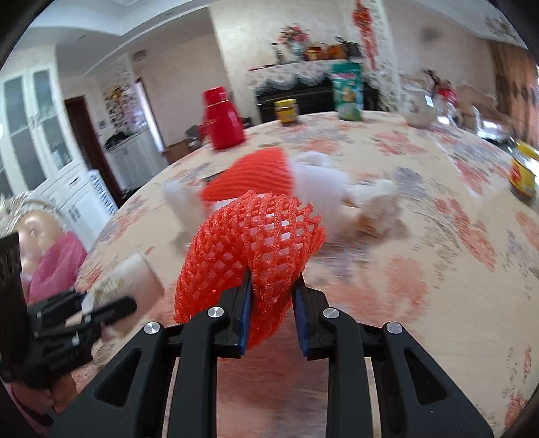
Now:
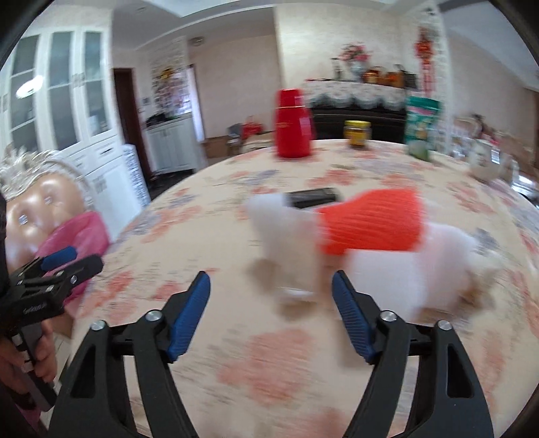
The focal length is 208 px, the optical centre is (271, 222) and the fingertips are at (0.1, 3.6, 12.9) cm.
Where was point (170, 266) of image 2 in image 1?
[125, 254]
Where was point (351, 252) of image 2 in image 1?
[213, 204]
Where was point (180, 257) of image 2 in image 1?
[132, 247]
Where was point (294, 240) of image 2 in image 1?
[187, 208]
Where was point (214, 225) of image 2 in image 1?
[156, 217]
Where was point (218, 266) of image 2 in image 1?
[154, 244]
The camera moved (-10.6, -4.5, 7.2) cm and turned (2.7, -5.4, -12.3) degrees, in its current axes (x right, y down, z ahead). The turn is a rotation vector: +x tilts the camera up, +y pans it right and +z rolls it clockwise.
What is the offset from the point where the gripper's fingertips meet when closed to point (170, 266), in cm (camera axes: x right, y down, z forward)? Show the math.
In image 1: (125, 254)
Lens distortion: too large to triangulate
Depth ≈ 27.2 cm
Right of the camera ≈ -14.6 cm
Down from the camera ≈ 6.3 cm
From the fingertips = (right, down, depth) - fingertips = (-14.6, 6.3, 27.2) - (0.1, 3.6, 12.9) = (-14.7, 2.7, 14.3) cm
If I closed now, would that point be between the fingertips? no
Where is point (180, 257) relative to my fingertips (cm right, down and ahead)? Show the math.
In image 1: (132, 247)
Lens distortion: too large to triangulate
Depth ≈ 28.6 cm
Right of the camera ≈ -13.5 cm
Down from the camera ≈ 5.2 cm
From the fingertips = (right, down, depth) - fingertips = (-13.5, 5.2, 28.6) - (0.1, 3.6, 12.9) = (-13.6, 1.6, 15.7) cm
If I closed now, would that point be between the fingertips? no
